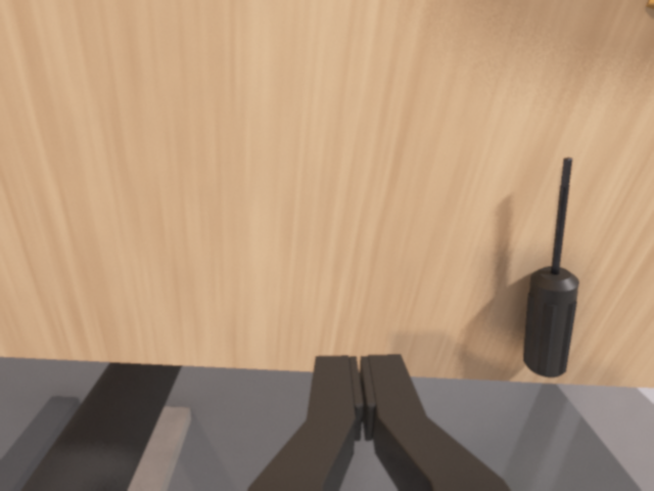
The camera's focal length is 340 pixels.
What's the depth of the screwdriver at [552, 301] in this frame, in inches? 5.3
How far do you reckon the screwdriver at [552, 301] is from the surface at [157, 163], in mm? 161
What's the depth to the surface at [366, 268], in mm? 143
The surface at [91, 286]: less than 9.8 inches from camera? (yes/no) Yes
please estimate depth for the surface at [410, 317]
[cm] 15.7
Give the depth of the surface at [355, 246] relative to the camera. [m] 0.138
